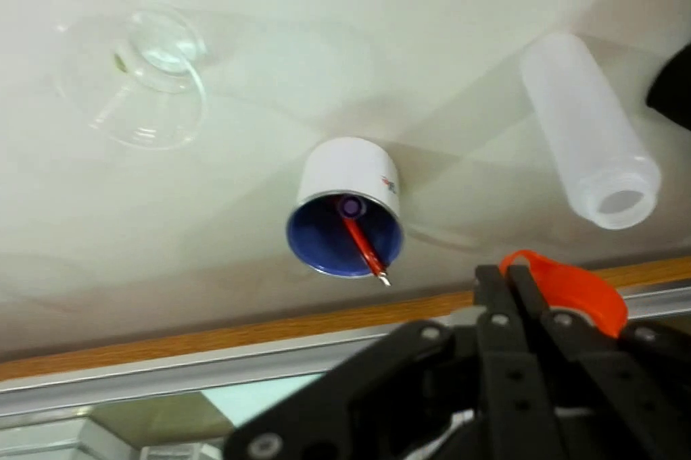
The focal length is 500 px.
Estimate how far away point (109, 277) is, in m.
0.570
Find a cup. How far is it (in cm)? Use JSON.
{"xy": [351, 171], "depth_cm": 39.0}
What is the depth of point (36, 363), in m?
0.518
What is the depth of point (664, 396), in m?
0.092
